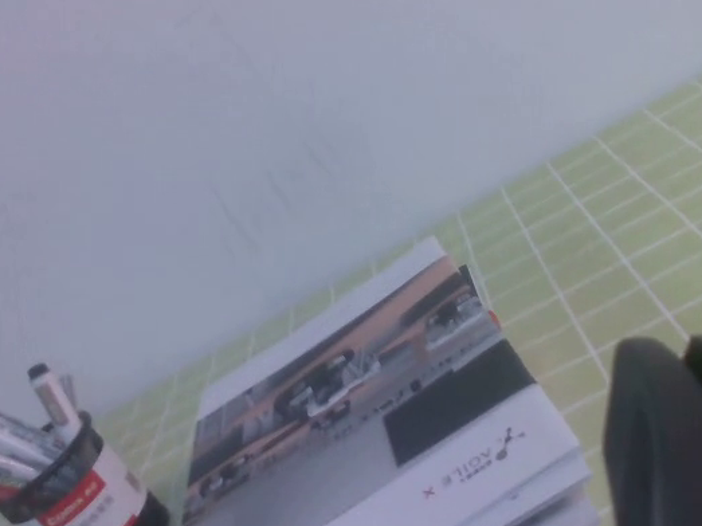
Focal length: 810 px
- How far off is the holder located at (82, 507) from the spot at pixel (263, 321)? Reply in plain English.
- About 31.9 cm.
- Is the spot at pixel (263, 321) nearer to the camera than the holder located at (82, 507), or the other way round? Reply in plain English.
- The holder located at (82, 507) is closer to the camera.
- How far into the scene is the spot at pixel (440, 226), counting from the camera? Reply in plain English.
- It's roughly 79.1 cm from the lens.
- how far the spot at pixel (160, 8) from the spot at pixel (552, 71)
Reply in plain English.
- Just about 35.4 cm.
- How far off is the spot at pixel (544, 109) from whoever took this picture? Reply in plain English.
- That's 75.6 cm.
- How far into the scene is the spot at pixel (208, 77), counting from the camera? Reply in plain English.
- I'd say 73.5 cm.
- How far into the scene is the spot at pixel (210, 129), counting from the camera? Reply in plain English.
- About 75.7 cm from the camera.
